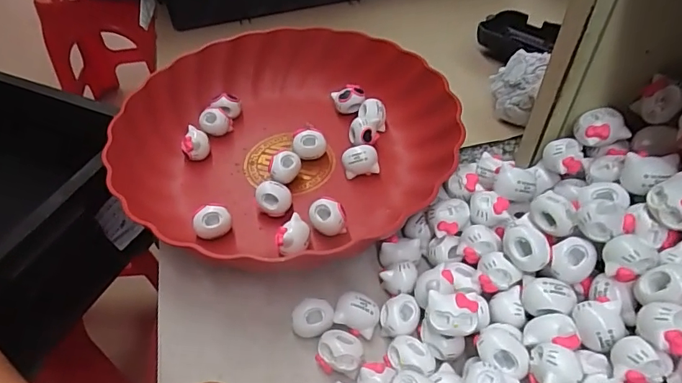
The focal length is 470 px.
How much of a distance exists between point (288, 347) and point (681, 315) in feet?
0.620

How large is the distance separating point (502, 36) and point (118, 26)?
1086 mm

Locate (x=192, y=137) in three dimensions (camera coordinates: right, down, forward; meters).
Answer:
(-0.115, -0.042, 0.355)

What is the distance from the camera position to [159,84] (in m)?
0.366

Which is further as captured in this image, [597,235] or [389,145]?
[389,145]

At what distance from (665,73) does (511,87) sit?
0.355 feet

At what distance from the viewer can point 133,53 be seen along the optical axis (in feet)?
5.022

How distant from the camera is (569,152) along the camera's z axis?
30.0 cm

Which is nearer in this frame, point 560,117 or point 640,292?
point 640,292

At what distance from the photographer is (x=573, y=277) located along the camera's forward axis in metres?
0.260

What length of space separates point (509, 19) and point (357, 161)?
24.2 centimetres

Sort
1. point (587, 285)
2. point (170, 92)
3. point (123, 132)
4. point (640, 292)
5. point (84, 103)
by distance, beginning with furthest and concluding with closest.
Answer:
point (84, 103)
point (170, 92)
point (123, 132)
point (587, 285)
point (640, 292)

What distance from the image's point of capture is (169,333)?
0.269 m

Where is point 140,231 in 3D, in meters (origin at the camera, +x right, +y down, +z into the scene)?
(-0.263, 0.052, 0.593)

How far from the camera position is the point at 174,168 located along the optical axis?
1.195 ft

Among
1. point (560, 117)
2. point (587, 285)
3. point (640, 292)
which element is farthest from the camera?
point (560, 117)

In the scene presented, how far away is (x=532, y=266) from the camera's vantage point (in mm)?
263

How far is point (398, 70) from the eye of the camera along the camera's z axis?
392mm

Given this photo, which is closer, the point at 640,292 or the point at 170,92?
the point at 640,292

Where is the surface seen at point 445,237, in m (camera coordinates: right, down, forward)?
(0.063, 0.028, 0.296)

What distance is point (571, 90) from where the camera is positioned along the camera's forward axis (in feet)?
0.940

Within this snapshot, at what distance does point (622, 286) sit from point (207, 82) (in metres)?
0.321

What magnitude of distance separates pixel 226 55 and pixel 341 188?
0.517 ft
